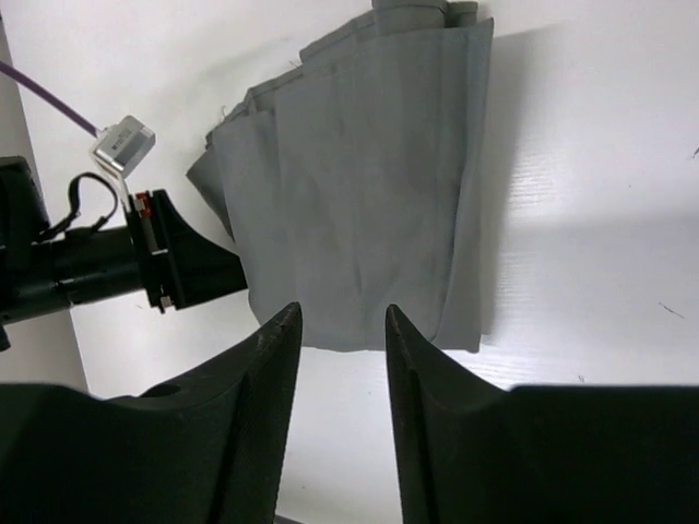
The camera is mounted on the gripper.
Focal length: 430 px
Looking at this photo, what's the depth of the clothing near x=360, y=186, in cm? The depth of the clothing near x=360, y=186 is 30 cm.
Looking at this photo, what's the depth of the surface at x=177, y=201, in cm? The depth of the surface at x=177, y=201 is 47 cm.
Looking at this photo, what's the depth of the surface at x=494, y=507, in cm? The depth of the surface at x=494, y=507 is 4 cm.
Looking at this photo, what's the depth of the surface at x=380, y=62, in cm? The depth of the surface at x=380, y=62 is 27 cm.
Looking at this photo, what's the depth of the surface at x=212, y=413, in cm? The depth of the surface at x=212, y=413 is 6 cm.
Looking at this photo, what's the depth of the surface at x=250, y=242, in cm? The depth of the surface at x=250, y=242 is 36 cm.
